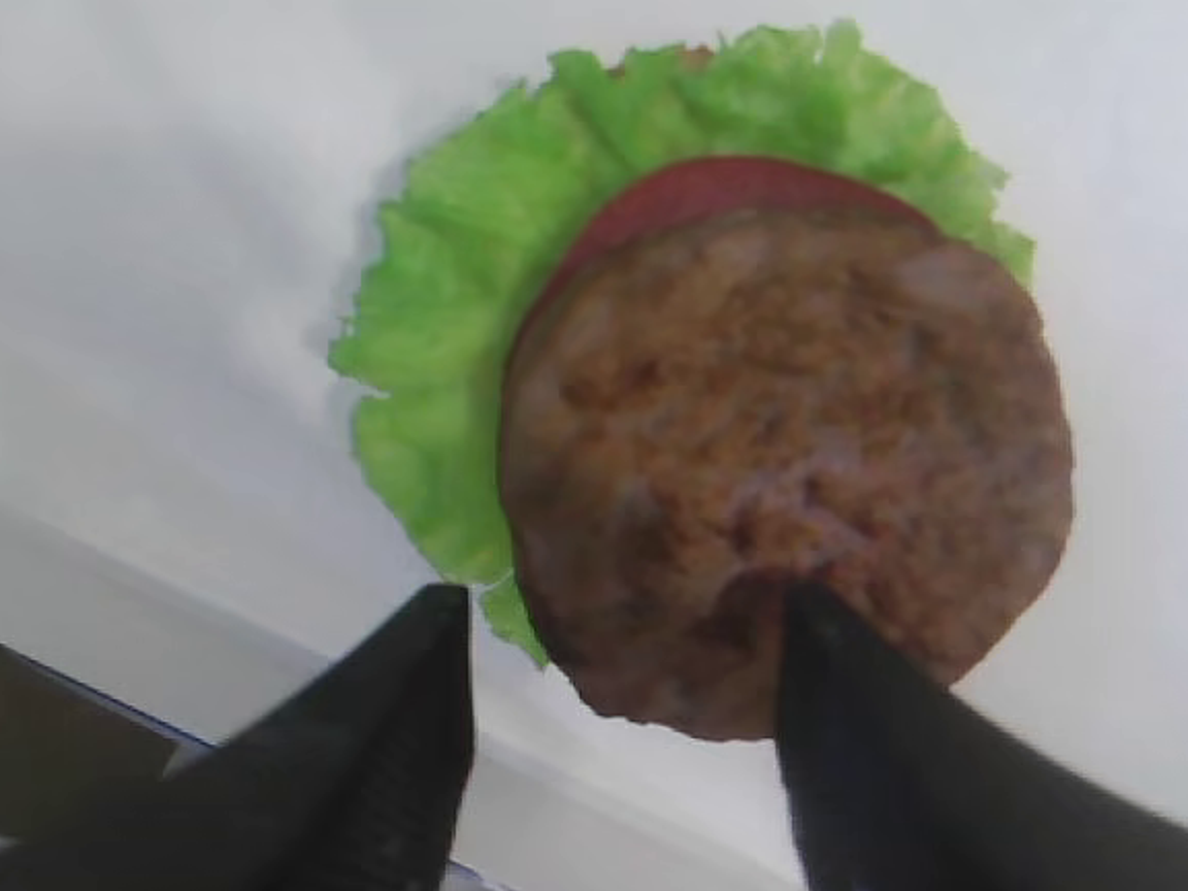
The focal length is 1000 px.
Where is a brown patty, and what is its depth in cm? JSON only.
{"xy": [764, 401], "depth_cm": 15.1}
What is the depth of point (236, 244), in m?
0.20
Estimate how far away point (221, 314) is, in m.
0.20
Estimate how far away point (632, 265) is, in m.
0.15
